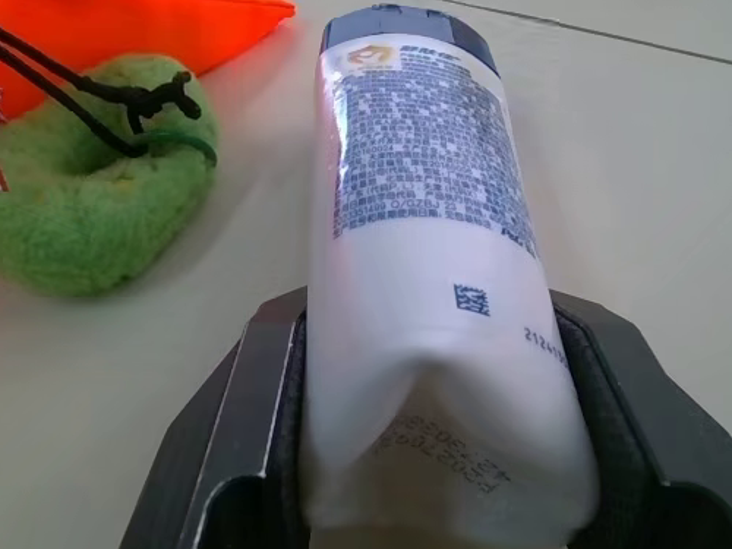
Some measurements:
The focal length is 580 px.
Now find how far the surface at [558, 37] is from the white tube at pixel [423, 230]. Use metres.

0.169m.

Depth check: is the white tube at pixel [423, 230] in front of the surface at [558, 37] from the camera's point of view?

Yes.

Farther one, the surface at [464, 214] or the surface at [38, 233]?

The surface at [38, 233].

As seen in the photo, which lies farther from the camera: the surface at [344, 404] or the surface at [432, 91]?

The surface at [432, 91].

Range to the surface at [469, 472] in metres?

0.068m.

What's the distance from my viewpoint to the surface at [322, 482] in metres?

0.067m.

